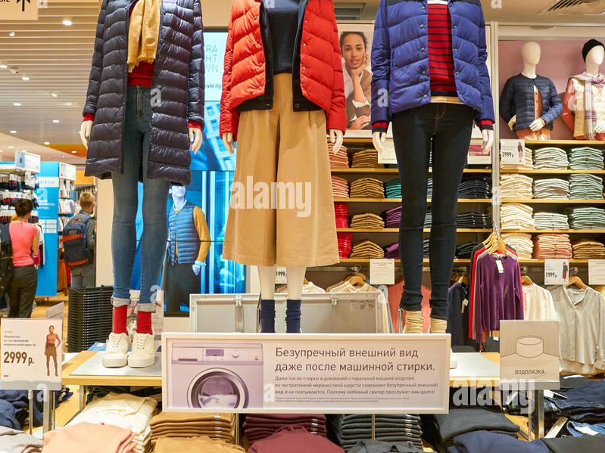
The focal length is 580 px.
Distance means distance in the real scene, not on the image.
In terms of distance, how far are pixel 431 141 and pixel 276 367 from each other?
3.87ft

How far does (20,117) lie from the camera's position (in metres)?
9.43

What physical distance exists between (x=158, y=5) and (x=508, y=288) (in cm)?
318

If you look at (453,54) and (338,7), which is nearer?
(453,54)

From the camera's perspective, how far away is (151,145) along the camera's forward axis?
7.56ft

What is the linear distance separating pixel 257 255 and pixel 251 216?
0.52 feet

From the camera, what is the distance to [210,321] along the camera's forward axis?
8.76 feet

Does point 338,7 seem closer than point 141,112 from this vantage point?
No

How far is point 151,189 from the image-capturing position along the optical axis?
93.9 inches

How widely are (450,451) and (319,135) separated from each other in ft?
4.16

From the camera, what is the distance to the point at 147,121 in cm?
236

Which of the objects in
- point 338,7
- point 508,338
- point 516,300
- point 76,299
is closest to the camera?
point 508,338

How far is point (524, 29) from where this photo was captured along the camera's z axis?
5.27m

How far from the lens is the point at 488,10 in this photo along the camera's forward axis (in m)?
5.28

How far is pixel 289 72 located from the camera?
2.30m

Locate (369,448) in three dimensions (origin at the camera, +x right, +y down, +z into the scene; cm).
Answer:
(22, 75, 197)

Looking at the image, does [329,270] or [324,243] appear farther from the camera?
[329,270]

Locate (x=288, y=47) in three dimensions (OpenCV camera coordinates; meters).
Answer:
(-0.06, -0.71, 2.30)

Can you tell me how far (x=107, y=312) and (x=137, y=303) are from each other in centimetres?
116

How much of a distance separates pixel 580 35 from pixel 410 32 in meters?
3.73

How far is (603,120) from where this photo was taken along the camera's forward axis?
16.5ft

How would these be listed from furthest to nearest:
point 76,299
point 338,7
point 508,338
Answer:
point 338,7 → point 76,299 → point 508,338

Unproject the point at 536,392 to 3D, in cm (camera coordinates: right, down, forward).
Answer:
(93, 67, 237)
